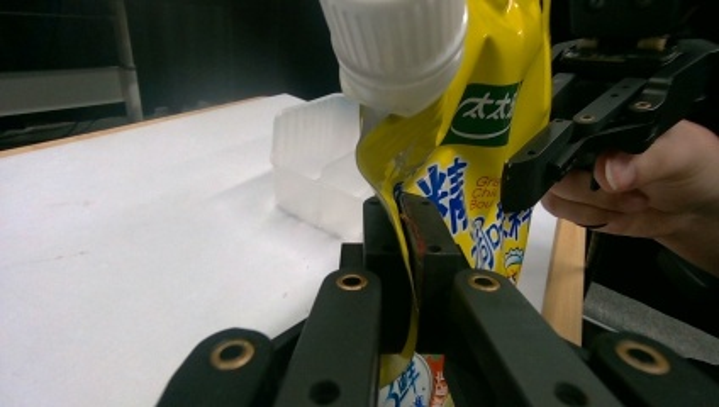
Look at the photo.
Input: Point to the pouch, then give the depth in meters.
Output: x=473, y=128, 0.130 m
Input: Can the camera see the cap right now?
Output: yes
